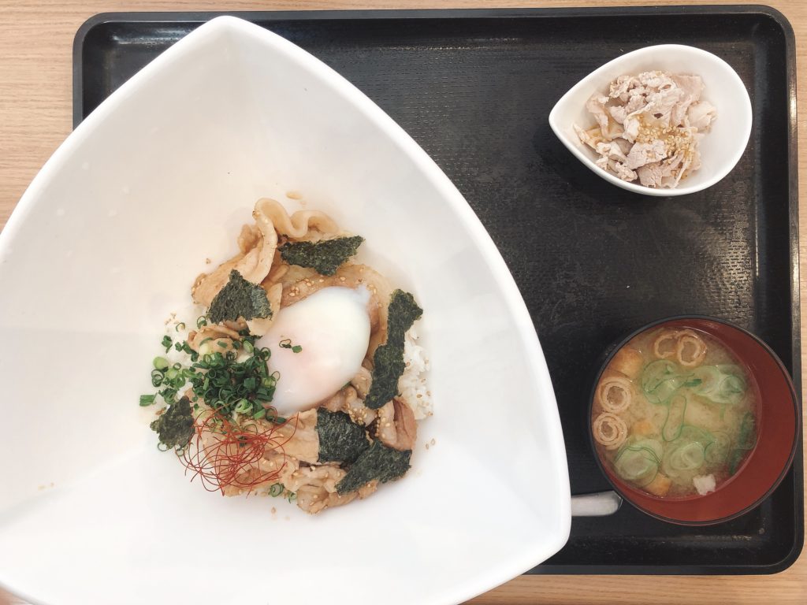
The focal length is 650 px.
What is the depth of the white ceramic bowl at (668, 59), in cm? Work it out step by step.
Edge pixels: (548, 120), (752, 120)
Real span ≈ 11.8 cm
Span in the image = 752 − 548 = 204 px
Depth = focal length × real span ÷ span in the image = 650 × 11.8 ÷ 204 = 37.6 cm
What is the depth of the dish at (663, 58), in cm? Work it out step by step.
Edge pixels: (548, 120), (752, 120)
Real span ≈ 11.8 cm
Span in the image = 752 − 548 = 204 px
Depth = focal length × real span ÷ span in the image = 650 × 11.8 ÷ 204 = 37.6 cm
